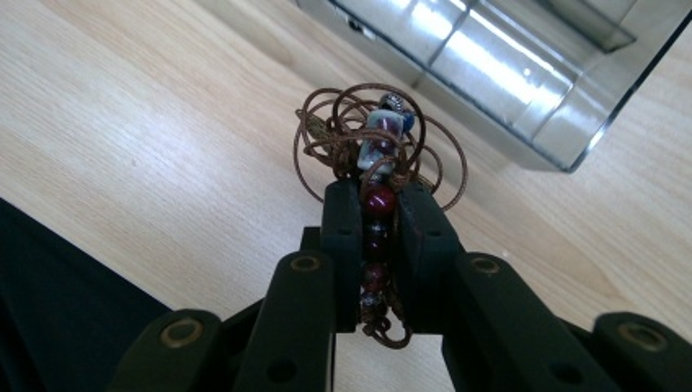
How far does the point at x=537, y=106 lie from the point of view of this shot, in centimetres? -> I'd estimate 16.4 cm.
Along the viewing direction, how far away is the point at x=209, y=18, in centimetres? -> It's about 16.5 cm away.
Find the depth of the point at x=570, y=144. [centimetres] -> Looks like 16.5 cm.
